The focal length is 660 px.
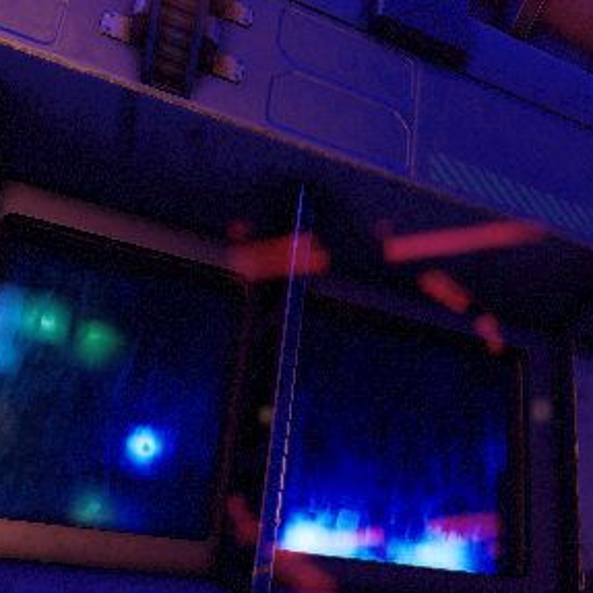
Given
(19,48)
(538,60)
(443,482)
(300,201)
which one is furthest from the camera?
(538,60)

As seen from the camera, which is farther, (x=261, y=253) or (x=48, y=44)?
(x=261, y=253)

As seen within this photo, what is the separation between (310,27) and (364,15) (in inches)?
10.6

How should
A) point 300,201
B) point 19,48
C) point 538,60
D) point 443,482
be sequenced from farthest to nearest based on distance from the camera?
1. point 538,60
2. point 443,482
3. point 300,201
4. point 19,48

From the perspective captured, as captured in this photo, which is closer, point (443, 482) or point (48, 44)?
point (48, 44)

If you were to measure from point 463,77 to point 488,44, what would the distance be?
264mm

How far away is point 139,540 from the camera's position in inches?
91.4

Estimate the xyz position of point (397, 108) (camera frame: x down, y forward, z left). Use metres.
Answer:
(-0.74, 2.85, -0.43)

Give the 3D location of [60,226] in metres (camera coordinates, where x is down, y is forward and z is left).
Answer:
(-0.24, 2.79, 0.88)

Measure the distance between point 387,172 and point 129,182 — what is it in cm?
100

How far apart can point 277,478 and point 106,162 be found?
1.37 meters

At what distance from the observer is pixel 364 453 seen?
114 inches

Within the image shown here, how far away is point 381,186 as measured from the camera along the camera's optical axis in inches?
107

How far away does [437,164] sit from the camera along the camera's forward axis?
279 centimetres

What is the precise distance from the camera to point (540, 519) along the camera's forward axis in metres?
2.81

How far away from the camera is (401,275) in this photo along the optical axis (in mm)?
3062

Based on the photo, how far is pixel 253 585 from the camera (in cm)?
199

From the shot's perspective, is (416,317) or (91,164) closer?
(91,164)

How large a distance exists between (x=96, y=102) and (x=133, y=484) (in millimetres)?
1376

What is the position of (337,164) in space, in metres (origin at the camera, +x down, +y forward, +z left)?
(-0.48, 2.66, -0.18)

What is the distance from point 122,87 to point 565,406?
2.31 meters

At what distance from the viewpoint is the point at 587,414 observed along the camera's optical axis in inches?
118

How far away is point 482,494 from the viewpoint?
9.76 feet
